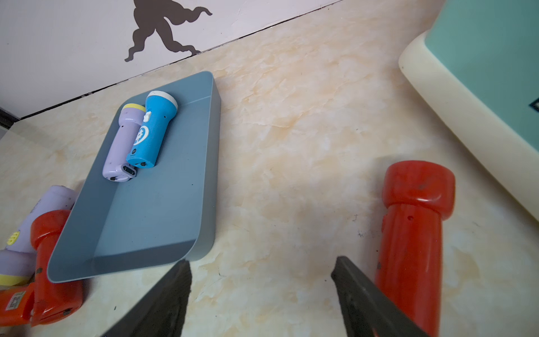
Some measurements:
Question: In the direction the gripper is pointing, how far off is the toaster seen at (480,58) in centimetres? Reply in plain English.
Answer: Approx. 9.9 centimeters.

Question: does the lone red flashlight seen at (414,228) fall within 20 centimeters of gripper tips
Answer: Yes

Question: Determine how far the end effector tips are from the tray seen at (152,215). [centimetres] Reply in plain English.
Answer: Looks like 21.5 centimeters.

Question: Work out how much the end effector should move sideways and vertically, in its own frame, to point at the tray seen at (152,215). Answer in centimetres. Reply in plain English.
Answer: The in-plane displacement from the gripper axis to the tray seen at (152,215) amounts to 15.0 centimeters left and 8.1 centimeters down.

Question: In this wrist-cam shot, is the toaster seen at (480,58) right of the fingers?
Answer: Yes

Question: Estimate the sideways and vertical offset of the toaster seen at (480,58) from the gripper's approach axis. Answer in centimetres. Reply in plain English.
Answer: Move the gripper 16.3 centimeters right and 9.1 centimeters up.

